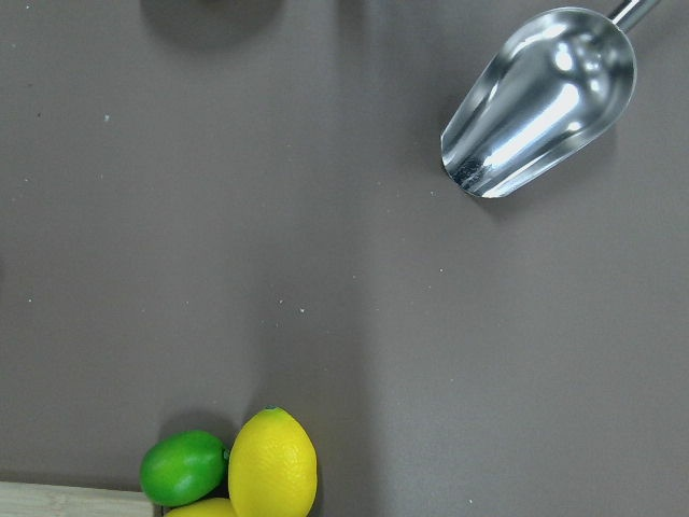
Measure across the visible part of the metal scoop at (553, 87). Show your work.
Physical size ≈ 9.7 cm
Opposite edges: (507, 40), (600, 134)
Apparent size = √((600 - 507)² + (134 - 40)²) = 132 px
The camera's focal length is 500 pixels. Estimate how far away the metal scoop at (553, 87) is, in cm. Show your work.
Depth = focal length × physical size / apparent size = 500 × 9.7 / 132 = 36.7 cm
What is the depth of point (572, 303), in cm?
38.8
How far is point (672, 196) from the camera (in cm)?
38.2
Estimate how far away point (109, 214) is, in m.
0.44
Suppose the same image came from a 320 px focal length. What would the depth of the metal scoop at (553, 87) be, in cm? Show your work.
Depth = focal length × physical size / apparent size = 320 × 9.7 / 132 = 23.5 cm
